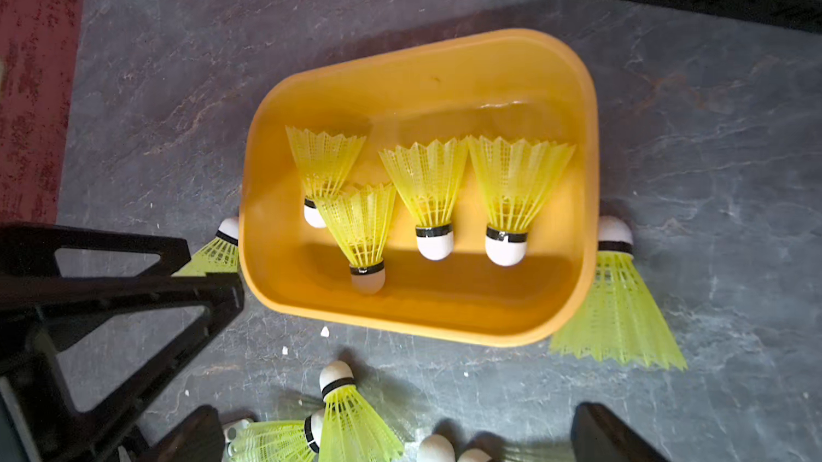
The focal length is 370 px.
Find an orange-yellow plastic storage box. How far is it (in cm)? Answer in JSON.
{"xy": [506, 83], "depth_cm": 24.9}
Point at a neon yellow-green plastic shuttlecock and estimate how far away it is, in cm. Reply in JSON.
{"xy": [360, 445], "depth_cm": 24.6}
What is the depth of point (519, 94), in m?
0.256
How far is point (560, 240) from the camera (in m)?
0.243
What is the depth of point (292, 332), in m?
0.340
